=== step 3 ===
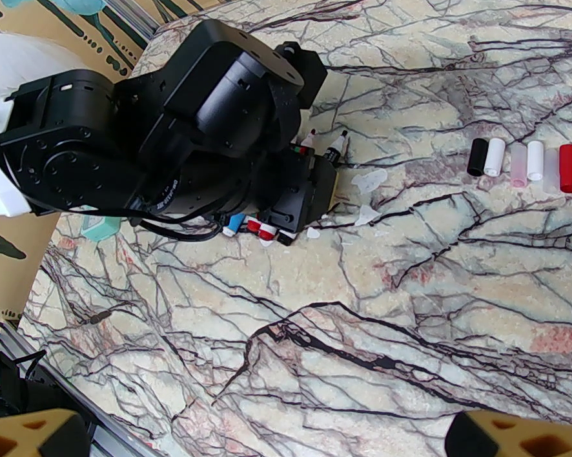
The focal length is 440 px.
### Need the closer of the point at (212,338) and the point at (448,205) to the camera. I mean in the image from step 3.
the point at (448,205)

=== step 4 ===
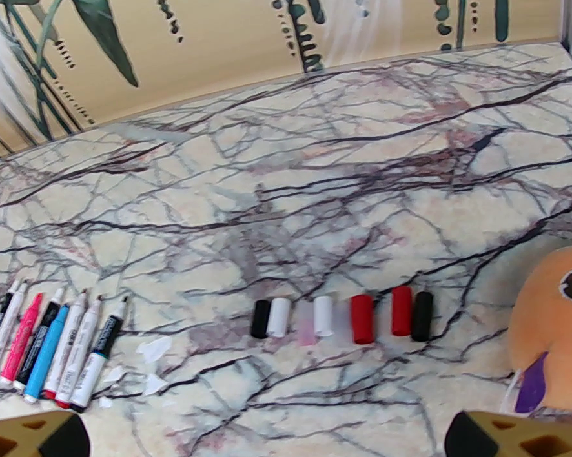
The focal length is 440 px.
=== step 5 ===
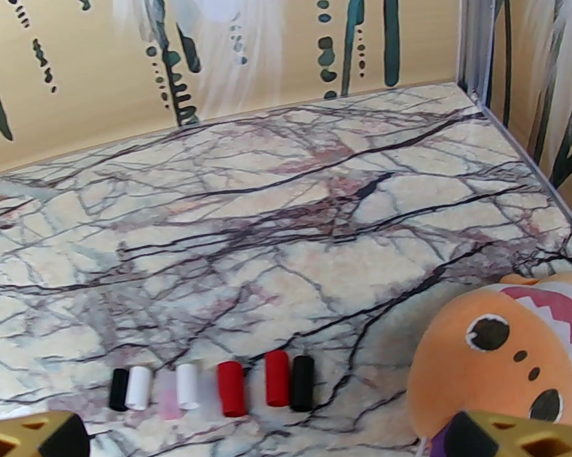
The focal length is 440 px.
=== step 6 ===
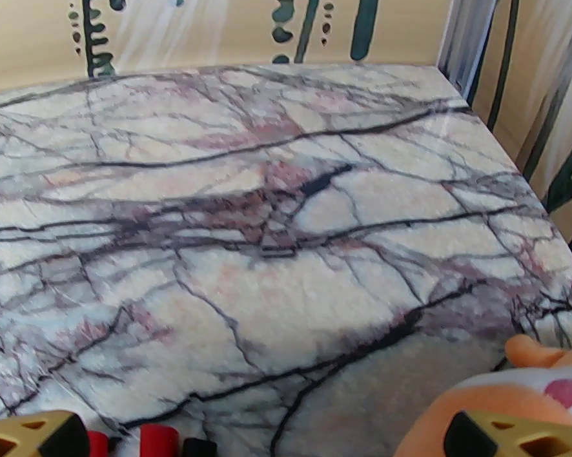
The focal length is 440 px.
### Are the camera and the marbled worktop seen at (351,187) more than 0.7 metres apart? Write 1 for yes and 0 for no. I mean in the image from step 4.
0

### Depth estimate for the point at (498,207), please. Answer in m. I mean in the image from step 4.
0.364 metres

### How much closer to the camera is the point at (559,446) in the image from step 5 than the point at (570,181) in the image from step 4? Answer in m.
0.297 metres

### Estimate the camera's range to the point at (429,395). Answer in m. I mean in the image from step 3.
0.299 metres

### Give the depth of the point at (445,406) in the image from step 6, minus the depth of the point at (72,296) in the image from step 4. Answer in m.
-0.312 metres

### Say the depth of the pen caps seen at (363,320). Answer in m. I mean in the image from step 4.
0.329 metres

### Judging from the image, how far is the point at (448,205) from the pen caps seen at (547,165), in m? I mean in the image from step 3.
0.097 metres

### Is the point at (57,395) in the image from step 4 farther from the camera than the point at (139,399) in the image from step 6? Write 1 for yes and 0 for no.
1

